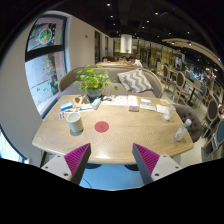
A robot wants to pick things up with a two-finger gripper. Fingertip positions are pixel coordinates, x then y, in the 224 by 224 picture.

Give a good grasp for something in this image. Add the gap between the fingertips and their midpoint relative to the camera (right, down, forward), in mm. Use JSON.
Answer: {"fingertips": [[68, 125], [82, 121]], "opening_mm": 90, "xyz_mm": [-206, 65, 459]}

